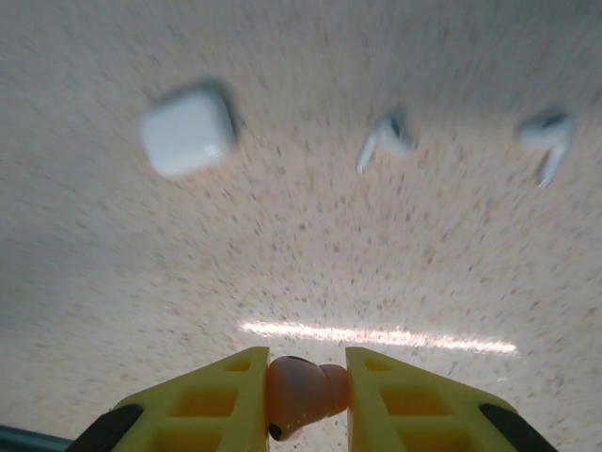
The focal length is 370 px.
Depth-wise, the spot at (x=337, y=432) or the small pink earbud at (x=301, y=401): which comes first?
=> The small pink earbud at (x=301, y=401) sits closer.
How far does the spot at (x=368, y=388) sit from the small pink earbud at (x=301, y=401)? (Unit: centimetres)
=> Somewhere around 1.7 centimetres.
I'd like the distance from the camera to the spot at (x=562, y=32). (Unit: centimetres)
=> The camera is 17.3 centimetres from the spot at (x=562, y=32).
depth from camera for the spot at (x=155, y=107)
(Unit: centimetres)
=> Somewhere near 24.4 centimetres.
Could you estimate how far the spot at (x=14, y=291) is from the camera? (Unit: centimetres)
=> The spot at (x=14, y=291) sits about 31.3 centimetres away.
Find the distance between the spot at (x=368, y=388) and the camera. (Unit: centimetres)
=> Approximately 6.9 centimetres.
